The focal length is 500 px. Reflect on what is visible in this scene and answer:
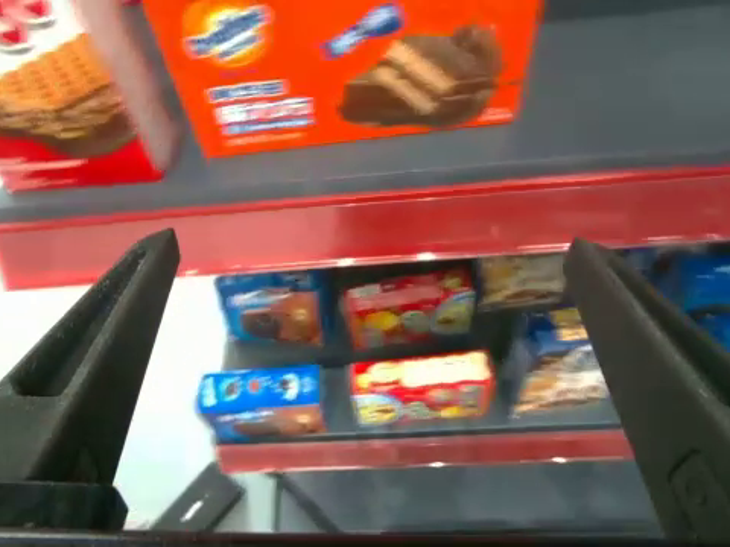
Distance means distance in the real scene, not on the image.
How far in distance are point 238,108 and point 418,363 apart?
35.7cm

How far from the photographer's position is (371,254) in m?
0.272

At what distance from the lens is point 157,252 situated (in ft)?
0.365

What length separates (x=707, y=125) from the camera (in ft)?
0.873

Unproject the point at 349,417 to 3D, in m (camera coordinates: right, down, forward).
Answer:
(-0.018, 0.169, 0.585)

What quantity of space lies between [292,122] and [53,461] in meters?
0.225

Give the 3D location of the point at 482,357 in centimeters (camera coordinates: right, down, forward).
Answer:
(12.5, 8.9, 53.6)

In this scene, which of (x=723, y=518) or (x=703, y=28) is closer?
(x=723, y=518)

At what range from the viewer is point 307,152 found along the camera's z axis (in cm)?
27.5

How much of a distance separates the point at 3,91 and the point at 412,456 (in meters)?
0.519

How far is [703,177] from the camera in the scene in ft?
0.837

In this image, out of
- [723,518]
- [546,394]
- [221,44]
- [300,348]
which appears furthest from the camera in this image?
[300,348]

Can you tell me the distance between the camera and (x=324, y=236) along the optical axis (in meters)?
0.267

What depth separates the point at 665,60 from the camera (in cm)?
30.4

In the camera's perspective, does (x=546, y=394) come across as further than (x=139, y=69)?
Yes

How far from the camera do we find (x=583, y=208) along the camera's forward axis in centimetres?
26.2

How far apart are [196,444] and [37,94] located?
39.40 inches

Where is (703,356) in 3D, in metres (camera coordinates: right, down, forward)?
(0.060, 0.015, 0.092)

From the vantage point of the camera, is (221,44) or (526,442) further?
(526,442)

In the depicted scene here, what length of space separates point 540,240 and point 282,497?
2.858 feet

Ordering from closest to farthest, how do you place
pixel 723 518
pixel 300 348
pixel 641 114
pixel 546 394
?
pixel 723 518 < pixel 641 114 < pixel 546 394 < pixel 300 348

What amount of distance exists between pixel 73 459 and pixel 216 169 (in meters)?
0.220

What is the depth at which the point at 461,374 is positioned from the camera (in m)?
0.527
